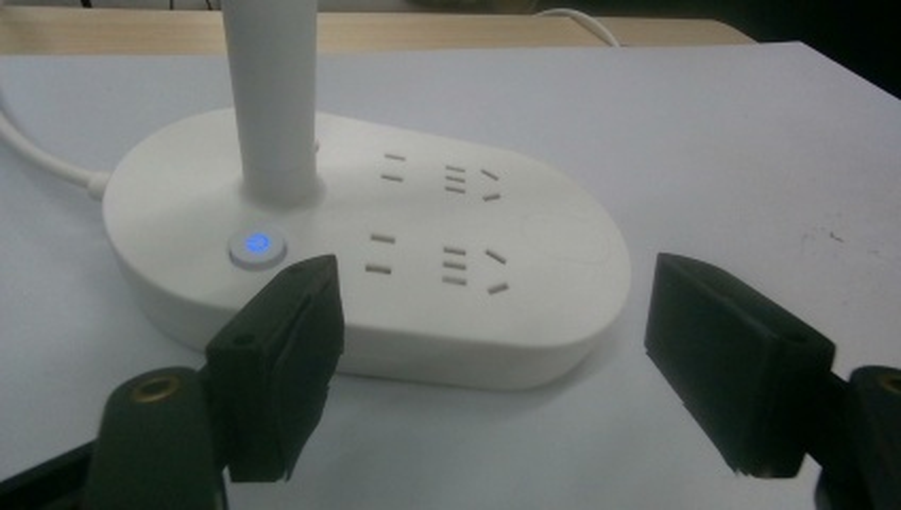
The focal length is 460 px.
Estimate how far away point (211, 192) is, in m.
0.148
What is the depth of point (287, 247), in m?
0.140
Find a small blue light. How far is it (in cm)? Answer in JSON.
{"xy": [258, 241], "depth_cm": 13.6}
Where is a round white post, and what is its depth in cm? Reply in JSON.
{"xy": [270, 26], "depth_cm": 10.8}
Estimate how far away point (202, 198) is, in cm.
14.5
